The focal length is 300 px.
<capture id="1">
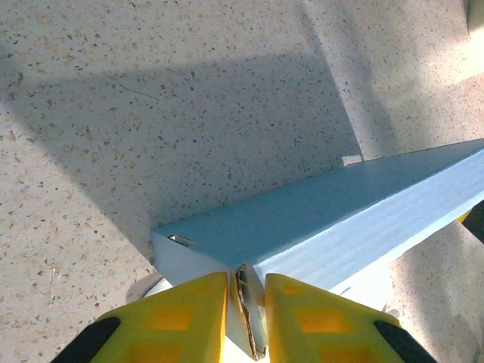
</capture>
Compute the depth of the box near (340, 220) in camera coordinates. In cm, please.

11.3

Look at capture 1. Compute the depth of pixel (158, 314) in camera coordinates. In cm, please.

6.9

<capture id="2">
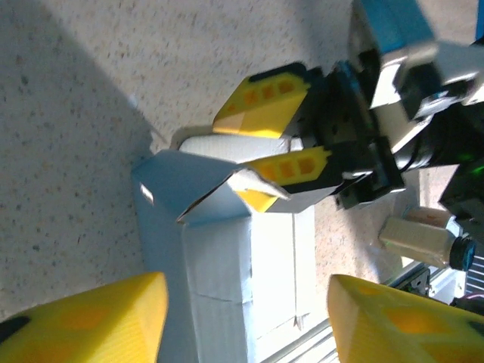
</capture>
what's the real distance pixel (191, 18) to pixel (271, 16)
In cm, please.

8.4

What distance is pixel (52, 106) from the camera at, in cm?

18.5

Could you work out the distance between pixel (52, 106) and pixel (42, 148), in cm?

2.8

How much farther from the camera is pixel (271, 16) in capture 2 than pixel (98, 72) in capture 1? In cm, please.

7.9

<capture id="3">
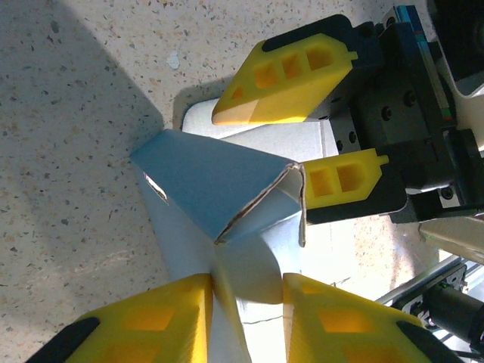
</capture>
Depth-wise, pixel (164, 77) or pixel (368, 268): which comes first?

pixel (164, 77)

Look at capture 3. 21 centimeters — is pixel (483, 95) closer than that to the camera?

yes

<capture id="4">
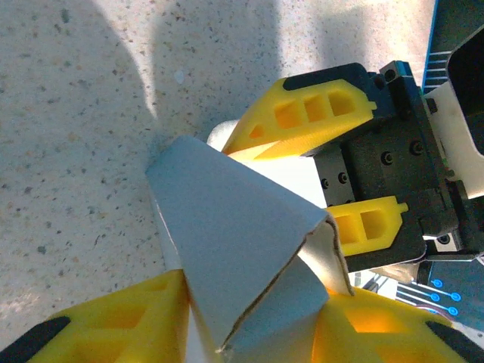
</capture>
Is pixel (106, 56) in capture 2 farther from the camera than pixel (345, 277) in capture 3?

no

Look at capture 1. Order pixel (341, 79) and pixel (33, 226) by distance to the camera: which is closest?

pixel (33, 226)

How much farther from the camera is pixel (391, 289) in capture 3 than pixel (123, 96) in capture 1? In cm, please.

19.6

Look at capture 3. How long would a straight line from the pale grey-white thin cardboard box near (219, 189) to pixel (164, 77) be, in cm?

12.0

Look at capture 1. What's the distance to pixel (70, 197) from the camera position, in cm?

18.2

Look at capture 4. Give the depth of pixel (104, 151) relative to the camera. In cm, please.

14.9

